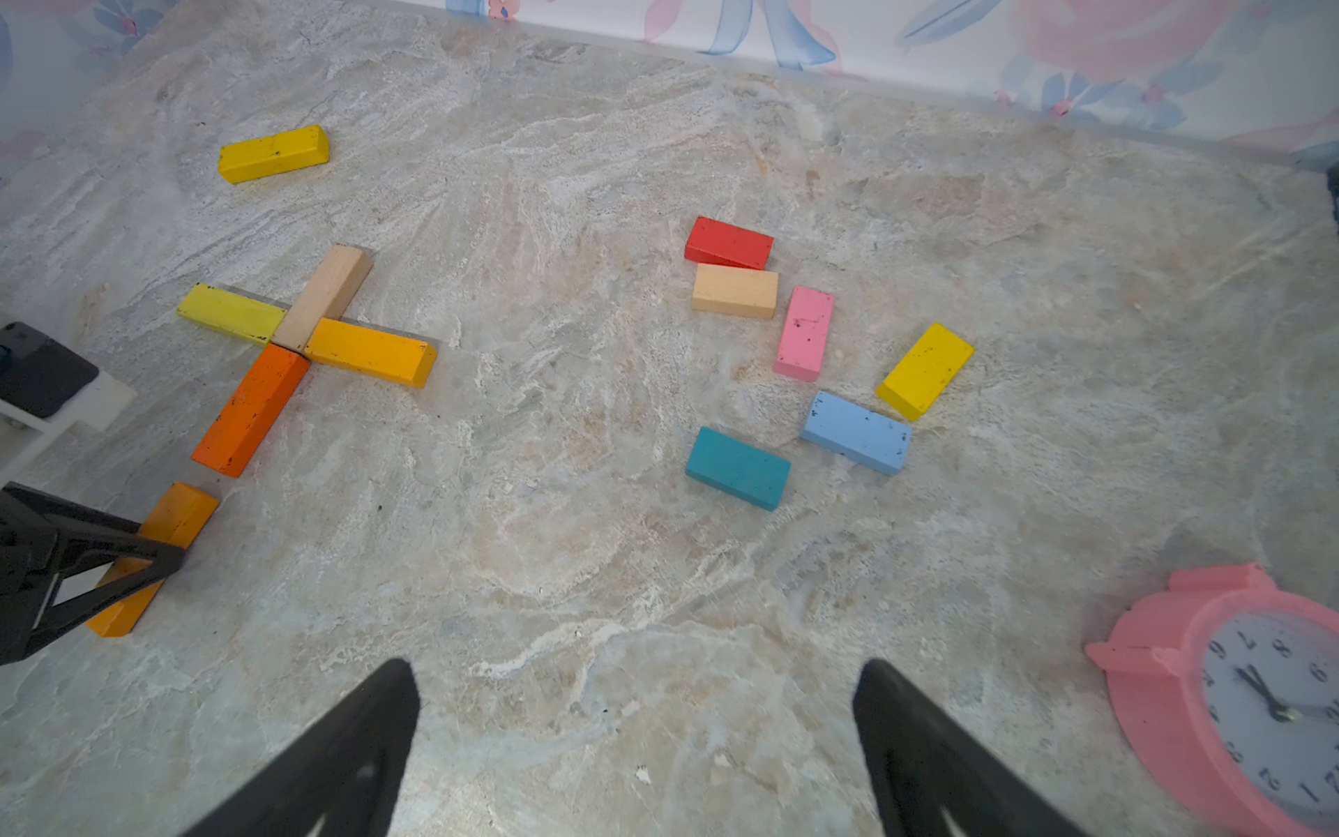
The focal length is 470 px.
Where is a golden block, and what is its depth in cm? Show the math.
Location: (370, 351)
Opposite edges: (312, 336), (432, 368)
Apparent span = √((432 - 312)² + (368 - 336)²) = 124 px
Actual span ≈ 9.4 cm
Depth = focal length · actual span / apparent span = 470 · 9.4 / 124 = 35.6 cm
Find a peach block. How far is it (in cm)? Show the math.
Location: (734, 290)
Opposite edges: (694, 286), (777, 296)
Apparent span = √((777 - 694)² + (296 - 286)²) = 84 px
Actual span ≈ 6.0 cm
Depth = focal length · actual span / apparent span = 470 · 6.0 / 84 = 33.6 cm
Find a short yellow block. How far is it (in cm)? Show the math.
Location: (925, 370)
Opposite edges: (894, 409), (955, 334)
Apparent span = √((955 - 894)² + (409 - 334)²) = 97 px
Actual span ≈ 6.6 cm
Depth = focal length · actual span / apparent span = 470 · 6.6 / 97 = 32.0 cm
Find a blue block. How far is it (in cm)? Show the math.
Location: (856, 433)
Opposite edges: (809, 412), (905, 454)
Apparent span = √((905 - 809)² + (454 - 412)²) = 105 px
Actual span ≈ 6.3 cm
Depth = focal length · actual span / apparent span = 470 · 6.3 / 105 = 28.2 cm
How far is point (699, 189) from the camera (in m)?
0.394
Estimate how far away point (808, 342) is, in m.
0.322
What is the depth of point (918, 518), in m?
0.290
